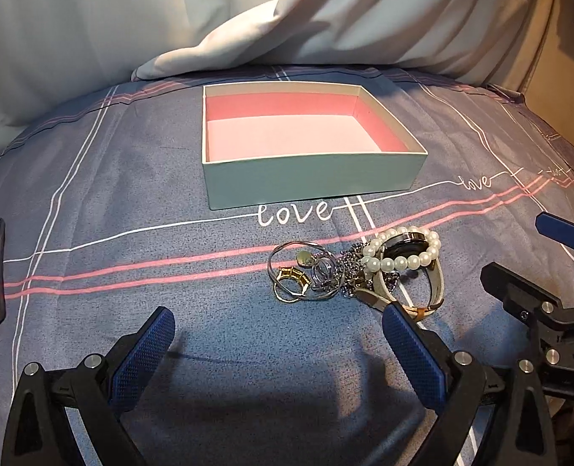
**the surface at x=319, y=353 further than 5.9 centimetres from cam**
Yes

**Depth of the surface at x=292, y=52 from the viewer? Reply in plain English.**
It's roughly 37.3 centimetres from the lens.

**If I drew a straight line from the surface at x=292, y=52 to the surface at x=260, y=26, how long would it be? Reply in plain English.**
That's roughly 13.7 centimetres.

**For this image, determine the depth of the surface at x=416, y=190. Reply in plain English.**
Its depth is about 24.8 centimetres.

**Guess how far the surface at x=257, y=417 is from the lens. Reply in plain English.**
Approximately 11.6 centimetres.

